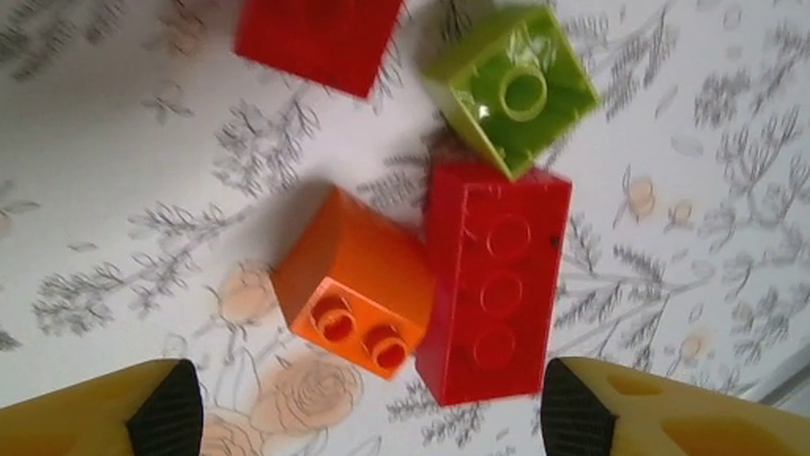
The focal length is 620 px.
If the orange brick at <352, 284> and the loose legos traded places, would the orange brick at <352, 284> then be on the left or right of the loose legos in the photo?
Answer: Right
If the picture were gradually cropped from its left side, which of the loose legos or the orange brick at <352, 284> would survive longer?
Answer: The loose legos
